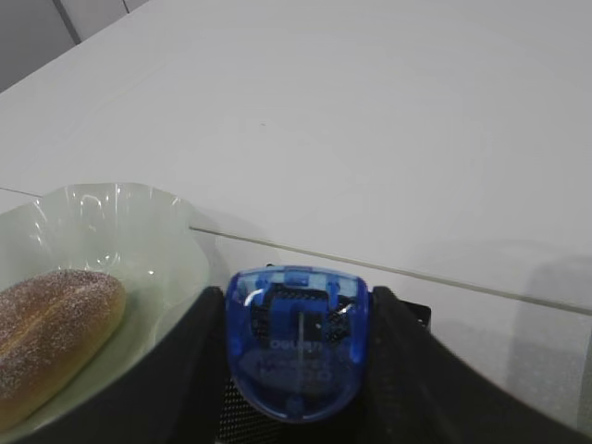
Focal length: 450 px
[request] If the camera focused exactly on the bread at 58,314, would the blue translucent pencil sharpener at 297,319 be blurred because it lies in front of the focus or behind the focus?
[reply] In front of the focus
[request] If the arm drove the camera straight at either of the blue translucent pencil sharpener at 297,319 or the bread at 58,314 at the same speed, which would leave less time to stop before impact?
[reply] The blue translucent pencil sharpener
